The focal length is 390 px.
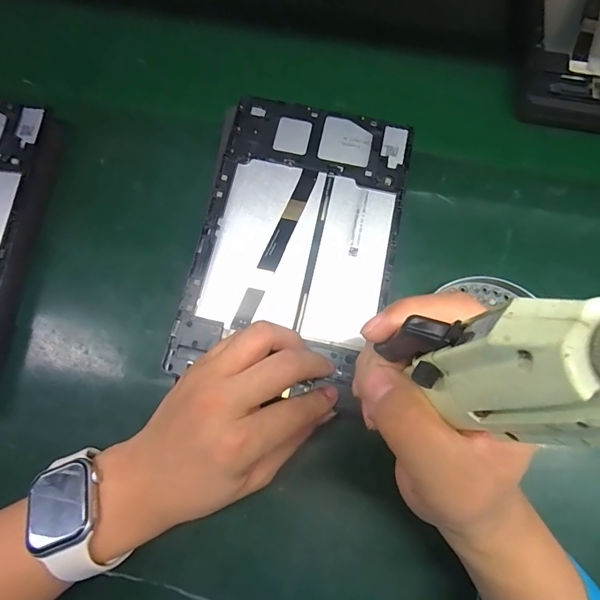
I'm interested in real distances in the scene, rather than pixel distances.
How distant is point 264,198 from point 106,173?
15.1cm

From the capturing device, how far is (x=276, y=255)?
30.3 centimetres

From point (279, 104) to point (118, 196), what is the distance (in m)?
0.163

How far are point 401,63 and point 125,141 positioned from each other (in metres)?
0.312

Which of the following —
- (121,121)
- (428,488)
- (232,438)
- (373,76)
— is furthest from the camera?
(373,76)

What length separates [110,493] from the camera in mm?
233

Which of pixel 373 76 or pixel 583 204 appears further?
pixel 373 76

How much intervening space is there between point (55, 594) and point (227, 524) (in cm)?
10.7

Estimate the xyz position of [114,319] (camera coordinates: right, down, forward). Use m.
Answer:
(-0.151, 0.016, 0.321)

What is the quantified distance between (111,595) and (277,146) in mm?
350

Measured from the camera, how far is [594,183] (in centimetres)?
34.6

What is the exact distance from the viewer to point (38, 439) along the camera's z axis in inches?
11.32

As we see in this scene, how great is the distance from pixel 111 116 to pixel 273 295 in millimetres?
230

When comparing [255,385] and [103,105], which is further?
[103,105]

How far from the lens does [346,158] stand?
12.77 inches

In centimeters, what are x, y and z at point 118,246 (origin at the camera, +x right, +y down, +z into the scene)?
(-15.6, -4.7, 34.1)

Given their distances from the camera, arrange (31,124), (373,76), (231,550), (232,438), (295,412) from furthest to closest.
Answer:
(373,76) > (31,124) > (231,550) > (295,412) > (232,438)

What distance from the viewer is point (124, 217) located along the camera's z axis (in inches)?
13.64

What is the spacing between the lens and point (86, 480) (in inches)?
9.06

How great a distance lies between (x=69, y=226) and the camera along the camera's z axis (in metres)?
0.334

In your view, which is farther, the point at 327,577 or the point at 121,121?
the point at 121,121

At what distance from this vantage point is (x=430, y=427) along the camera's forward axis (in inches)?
5.71

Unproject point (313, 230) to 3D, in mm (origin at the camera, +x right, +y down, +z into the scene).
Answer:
(10, -55, 310)
